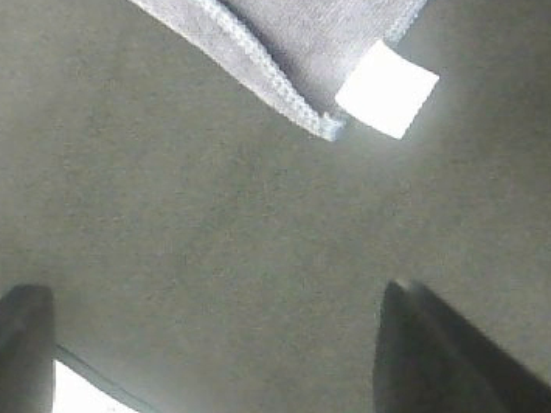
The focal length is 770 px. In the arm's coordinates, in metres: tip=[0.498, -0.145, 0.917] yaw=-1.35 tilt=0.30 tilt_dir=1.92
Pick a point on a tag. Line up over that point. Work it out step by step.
Tag: pixel (387, 90)
Spot straight below the gripper: (343, 51)
Error right in the picture ≈ 0.016 m
Error up in the picture ≈ -0.012 m
Picture right, in the arm's axes = (cos(yaw), sin(yaw)) = (cos(-1.35), sin(-1.35)) = (0.219, -0.976)
Picture up, in the arm's axes = (-sin(yaw), cos(yaw)) = (0.976, 0.219)
Move = error right · picture right + error up · picture up = 0.016 · (0.219, -0.976) + (-0.012) · (0.976, 0.219) = (-0.008, -0.018) m
New position = tip + move = (0.498, -0.145) + (-0.008, -0.018) = (0.490, -0.163) m
Distance to move = √((-0.008)² + (-0.018)²) = 0.01970 m
Lined up to begin with (within 0.02 m)? 0.01970 < 0.02, so yes
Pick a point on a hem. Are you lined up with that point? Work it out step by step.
Hem: pixel (200, 8)
Spot straight below the gripper: (343, 51)
Error right in the picture ≈ -0.051 m
Error up in the picture ≈ 0.011 m
Picture right, in the arm's axes = (cos(yaw), sin(yaw)) = (cos(-1.35), sin(-1.35)) = (0.219, -0.976)
Picture up, in the arm's axes = (-sin(yaw), cos(yaw)) = (0.976, 0.219)
Move = error right · picture right + error up · picture up = -0.051 · (0.219, -0.976) + 0.011 · (0.976, 0.219) = (0.000, 0.052) m
New position = tip + move = (0.498, -0.145) + (0.000, 0.052) = (0.498, -0.093) m
Distance to move = √(0.000² + 0.052²) = 0.052 m
Lined up (within 0.02 m)? 0.052 ≥ 0.02, so no
